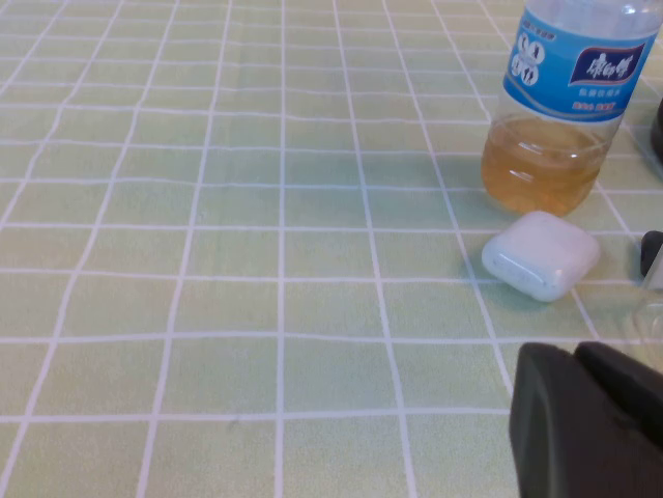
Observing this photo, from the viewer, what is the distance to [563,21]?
0.279m

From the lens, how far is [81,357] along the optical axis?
0.260m

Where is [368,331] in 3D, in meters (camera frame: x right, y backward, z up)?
(0.018, -0.278, -0.033)

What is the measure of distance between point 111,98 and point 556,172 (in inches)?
11.28

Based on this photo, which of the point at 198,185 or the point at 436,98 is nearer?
the point at 198,185

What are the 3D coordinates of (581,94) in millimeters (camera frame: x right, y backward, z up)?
(119, -294, 76)

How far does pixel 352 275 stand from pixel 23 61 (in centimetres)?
31.1

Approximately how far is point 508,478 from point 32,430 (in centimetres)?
17.5

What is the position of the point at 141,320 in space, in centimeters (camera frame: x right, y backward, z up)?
(-8.2, -27.7, -2.7)

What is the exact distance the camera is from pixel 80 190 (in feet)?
1.130

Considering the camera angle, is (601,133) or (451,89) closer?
(601,133)

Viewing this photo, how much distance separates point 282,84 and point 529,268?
0.241m

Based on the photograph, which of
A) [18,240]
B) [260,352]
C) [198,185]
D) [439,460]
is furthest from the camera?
[198,185]

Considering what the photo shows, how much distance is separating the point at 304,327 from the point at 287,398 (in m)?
0.039

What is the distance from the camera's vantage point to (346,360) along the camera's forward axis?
0.265 m

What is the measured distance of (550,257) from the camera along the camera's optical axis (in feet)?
0.955

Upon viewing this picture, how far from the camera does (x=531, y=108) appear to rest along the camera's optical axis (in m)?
0.308

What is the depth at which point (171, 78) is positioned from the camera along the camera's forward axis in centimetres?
44.7

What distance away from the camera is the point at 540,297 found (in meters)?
0.288

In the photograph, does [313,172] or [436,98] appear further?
[436,98]

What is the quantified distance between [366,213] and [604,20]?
14.4 cm

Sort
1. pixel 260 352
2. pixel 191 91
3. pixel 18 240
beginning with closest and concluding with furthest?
1. pixel 260 352
2. pixel 18 240
3. pixel 191 91

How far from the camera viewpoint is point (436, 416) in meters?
0.246
